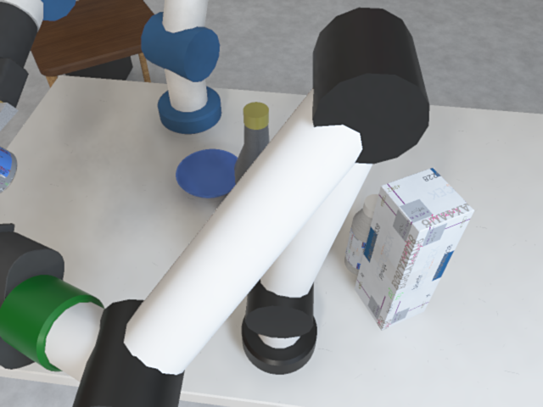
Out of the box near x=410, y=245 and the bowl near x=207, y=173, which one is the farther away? the bowl
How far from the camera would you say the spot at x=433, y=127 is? around 89.5 centimetres
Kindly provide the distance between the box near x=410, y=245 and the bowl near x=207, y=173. around 41.2 centimetres
